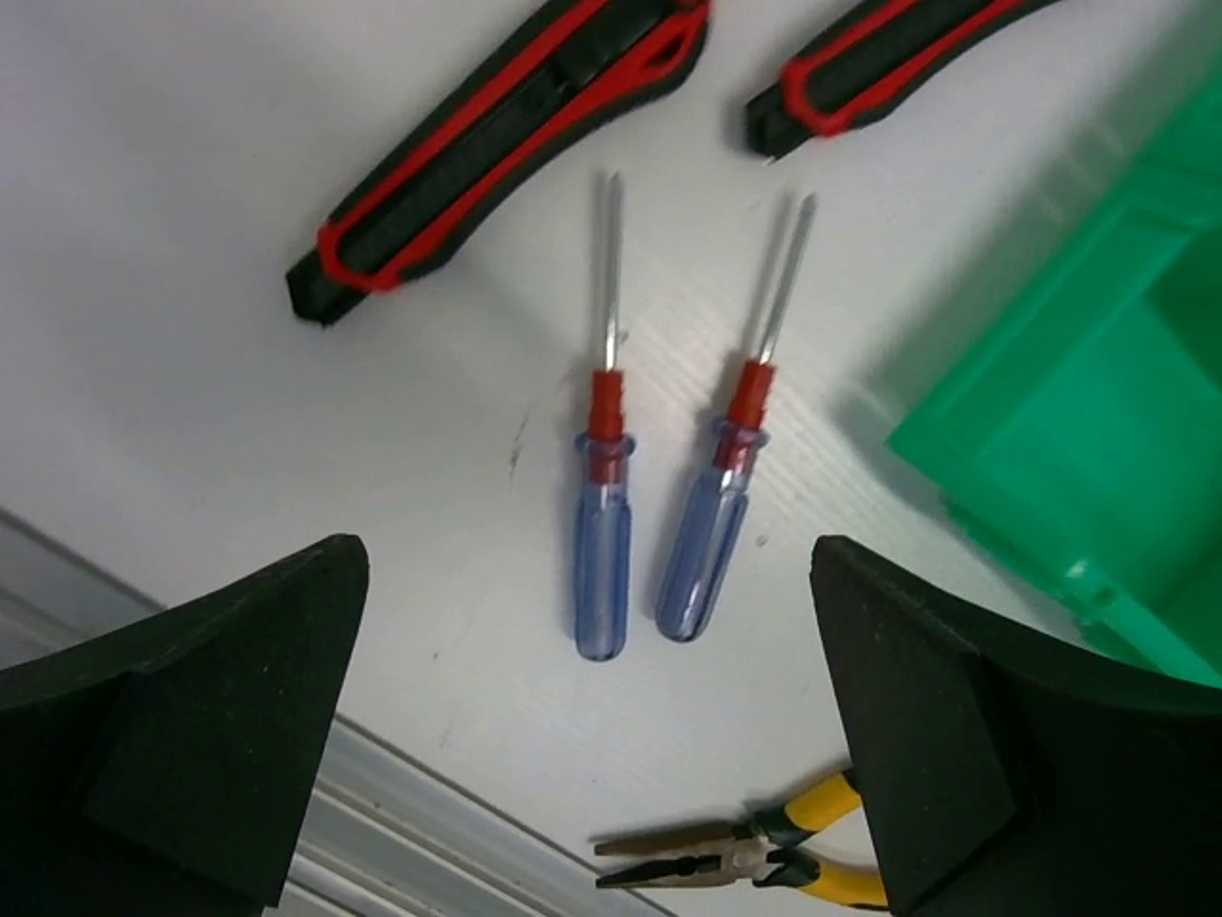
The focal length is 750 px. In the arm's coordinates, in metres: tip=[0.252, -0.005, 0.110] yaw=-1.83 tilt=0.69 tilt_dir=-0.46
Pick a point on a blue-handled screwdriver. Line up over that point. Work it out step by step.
Blue-handled screwdriver: pixel (715, 511)
Spot straight below the gripper: (546, 451)
Error right in the picture: about 0.056 m
Error up in the picture: about -0.021 m
Picture right, in the arm's axes = (cos(yaw), sin(yaw)) = (cos(-1.83), sin(-1.83)) = (-0.256, -0.967)
Picture up, in the arm's axes = (-sin(yaw), cos(yaw)) = (0.967, -0.256)
Move = error right * picture right + error up * picture up = 0.056 * (-0.256, -0.967) + (-0.021) * (0.967, -0.256) = (-0.035, -0.049) m
Goal = tip + move = (0.252, -0.005) + (-0.035, -0.049) = (0.217, -0.054) m
Length of the move = sqrt((-0.035)^2 + (-0.049)^2) = 0.060 m
Lined up to begin with (within 0.02 m)? 0.060 >= 0.02, so no
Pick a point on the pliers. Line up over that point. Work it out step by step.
Pliers: pixel (715, 854)
Spot straight below the gripper: (546, 451)
Error right in the picture: about 0.065 m
Error up in the picture: about -0.170 m
Picture right, in the arm's axes = (cos(yaw), sin(yaw)) = (cos(-1.83), sin(-1.83)) = (-0.256, -0.967)
Picture up, in the arm's axes = (-sin(yaw), cos(yaw)) = (0.967, -0.256)
Move = error right * picture right + error up * picture up = 0.065 * (-0.256, -0.967) + (-0.170) * (0.967, -0.256) = (-0.181, -0.019) m
Goal = tip + move = (0.252, -0.005) + (-0.181, -0.019) = (0.071, -0.024) m
Length of the move = sqrt((-0.181)^2 + (-0.019)^2) = 0.182 m
Lined up to begin with (within 0.02 m)? 0.182 >= 0.02, so no
